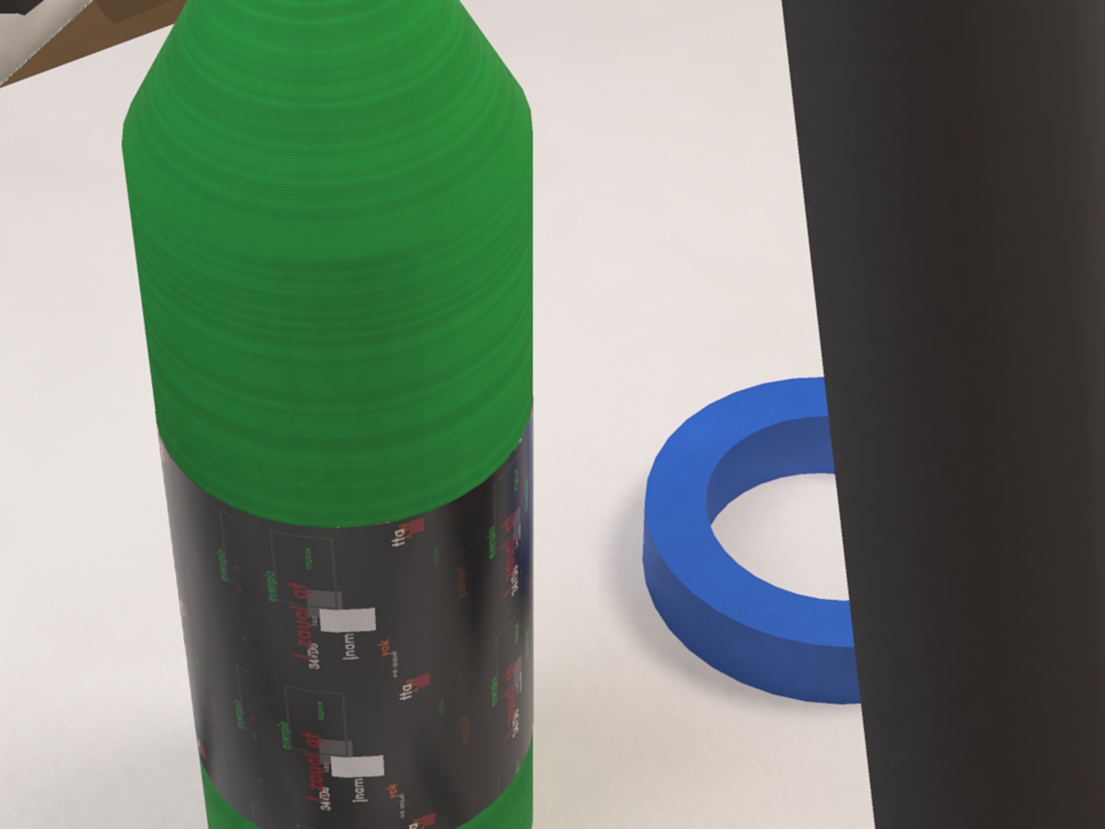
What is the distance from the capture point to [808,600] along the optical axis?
77.9cm

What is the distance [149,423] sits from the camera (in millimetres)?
866

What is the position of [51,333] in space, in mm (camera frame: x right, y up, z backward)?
(-162, 26, -897)

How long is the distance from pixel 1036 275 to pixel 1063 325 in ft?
0.04

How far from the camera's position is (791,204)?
3.109ft

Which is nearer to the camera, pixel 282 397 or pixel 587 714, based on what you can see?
pixel 282 397

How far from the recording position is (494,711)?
2.241 ft

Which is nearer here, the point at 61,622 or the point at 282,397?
the point at 282,397

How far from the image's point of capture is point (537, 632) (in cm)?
80.2

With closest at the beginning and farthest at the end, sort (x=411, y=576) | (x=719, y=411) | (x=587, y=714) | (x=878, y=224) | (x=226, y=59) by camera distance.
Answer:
1. (x=878, y=224)
2. (x=226, y=59)
3. (x=411, y=576)
4. (x=587, y=714)
5. (x=719, y=411)

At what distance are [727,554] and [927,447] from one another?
1.365 feet

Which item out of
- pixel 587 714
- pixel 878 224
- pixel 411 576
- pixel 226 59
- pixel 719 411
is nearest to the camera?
pixel 878 224

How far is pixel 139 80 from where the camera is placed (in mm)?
999

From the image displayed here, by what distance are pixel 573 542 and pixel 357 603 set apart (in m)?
0.20

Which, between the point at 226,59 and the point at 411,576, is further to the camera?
the point at 411,576

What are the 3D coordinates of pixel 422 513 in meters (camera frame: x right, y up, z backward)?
(-0.029, -0.022, -0.619)

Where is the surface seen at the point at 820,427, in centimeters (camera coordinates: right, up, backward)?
(8.1, -0.4, -83.8)

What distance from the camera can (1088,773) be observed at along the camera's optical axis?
421 millimetres

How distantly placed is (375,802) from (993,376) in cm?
34.4

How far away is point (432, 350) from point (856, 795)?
234 millimetres

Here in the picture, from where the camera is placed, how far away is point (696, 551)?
793mm

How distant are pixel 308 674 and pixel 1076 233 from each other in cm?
32.7

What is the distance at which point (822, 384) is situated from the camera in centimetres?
84.5
